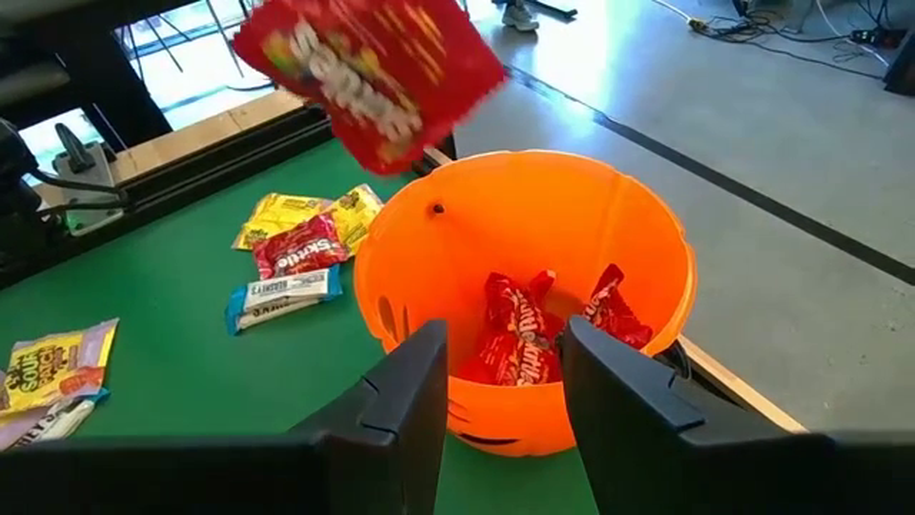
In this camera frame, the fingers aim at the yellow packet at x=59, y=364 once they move down.
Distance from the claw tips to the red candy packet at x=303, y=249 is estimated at 0.37 m.
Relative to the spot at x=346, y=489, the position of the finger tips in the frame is higher.
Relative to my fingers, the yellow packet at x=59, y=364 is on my left.
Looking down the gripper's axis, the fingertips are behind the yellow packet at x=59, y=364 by 0.23 m.
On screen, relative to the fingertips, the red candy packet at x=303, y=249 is higher.
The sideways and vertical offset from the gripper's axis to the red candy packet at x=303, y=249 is 0.16 m left and 0.09 m down.
